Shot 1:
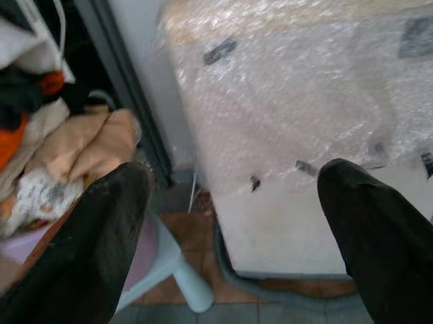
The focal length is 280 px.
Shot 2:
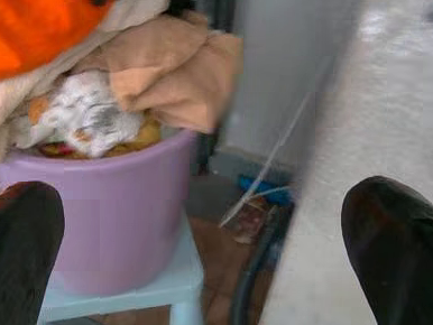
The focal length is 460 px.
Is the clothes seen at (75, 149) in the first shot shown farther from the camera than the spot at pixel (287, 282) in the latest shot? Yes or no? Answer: no
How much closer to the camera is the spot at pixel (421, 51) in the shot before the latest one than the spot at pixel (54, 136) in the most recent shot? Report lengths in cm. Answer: 11
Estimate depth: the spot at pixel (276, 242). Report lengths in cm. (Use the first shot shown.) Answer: 65
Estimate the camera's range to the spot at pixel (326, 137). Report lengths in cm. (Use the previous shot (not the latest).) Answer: 42
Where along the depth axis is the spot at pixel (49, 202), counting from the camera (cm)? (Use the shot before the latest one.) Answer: 42
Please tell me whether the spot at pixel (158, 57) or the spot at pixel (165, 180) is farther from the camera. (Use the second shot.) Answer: spot at pixel (165, 180)
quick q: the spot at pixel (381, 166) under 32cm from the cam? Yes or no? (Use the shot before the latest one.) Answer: no
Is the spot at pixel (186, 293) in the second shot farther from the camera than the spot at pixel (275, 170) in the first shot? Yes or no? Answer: yes
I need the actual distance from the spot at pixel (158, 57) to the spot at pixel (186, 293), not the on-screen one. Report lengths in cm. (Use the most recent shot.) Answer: 40
